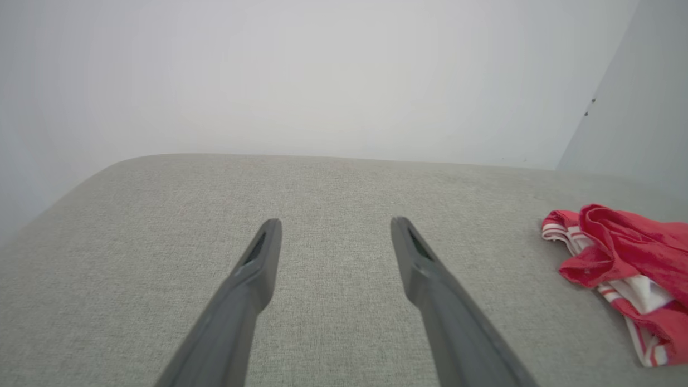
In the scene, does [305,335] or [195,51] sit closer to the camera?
[305,335]

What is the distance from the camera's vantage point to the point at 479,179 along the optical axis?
17.51 inches

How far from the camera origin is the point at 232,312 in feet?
0.224

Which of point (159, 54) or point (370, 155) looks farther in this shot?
point (370, 155)

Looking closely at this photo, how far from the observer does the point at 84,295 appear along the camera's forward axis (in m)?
0.221

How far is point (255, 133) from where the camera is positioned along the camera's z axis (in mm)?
628

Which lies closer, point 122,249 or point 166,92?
point 122,249

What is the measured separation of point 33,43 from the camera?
47.3 centimetres

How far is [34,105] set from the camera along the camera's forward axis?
0.534 metres

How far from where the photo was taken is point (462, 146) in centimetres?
70.5

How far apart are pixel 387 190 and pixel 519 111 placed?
1.662 feet

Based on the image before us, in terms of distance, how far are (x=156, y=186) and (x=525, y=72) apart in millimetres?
761

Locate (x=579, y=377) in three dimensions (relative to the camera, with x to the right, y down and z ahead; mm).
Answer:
(173, 136, 202)

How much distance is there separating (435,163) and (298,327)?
378 millimetres

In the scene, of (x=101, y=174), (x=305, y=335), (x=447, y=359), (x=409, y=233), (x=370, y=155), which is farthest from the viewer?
(x=370, y=155)

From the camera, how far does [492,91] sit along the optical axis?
634 mm

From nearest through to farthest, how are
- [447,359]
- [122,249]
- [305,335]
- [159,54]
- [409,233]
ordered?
[447,359], [409,233], [305,335], [122,249], [159,54]

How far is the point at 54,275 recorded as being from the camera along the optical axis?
0.237 meters

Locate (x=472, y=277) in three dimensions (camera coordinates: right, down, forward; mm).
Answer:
(119, 78, 263)

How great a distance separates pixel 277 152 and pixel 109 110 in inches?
14.34

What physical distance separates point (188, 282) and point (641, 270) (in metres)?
0.400

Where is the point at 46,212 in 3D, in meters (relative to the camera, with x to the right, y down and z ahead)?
(-0.374, 0.025, 0.328)

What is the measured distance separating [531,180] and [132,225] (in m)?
0.579
